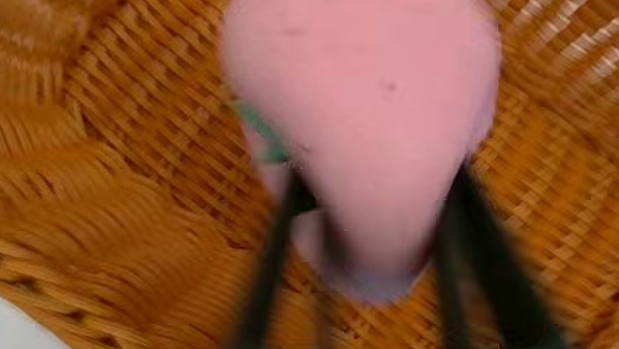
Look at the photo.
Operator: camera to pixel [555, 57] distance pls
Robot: 26.2 centimetres
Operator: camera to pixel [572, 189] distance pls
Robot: 27.3 centimetres
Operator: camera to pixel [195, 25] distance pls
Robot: 26.2 centimetres
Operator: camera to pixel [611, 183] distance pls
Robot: 27.6 centimetres
